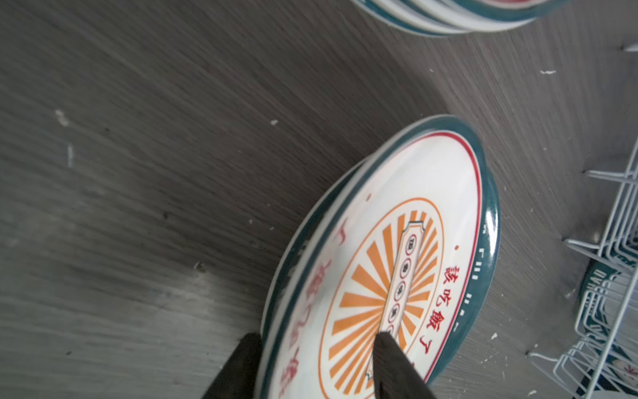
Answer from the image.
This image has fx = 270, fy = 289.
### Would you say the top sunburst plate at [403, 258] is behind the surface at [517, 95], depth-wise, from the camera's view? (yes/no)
no

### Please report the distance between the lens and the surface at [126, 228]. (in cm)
about 9.4 centimeters

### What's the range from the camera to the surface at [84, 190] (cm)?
about 8.6 centimeters

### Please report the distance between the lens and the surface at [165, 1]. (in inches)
about 3.3 inches

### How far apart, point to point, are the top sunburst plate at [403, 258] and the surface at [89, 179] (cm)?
about 14.2 centimeters

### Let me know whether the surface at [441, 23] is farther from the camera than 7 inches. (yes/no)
no

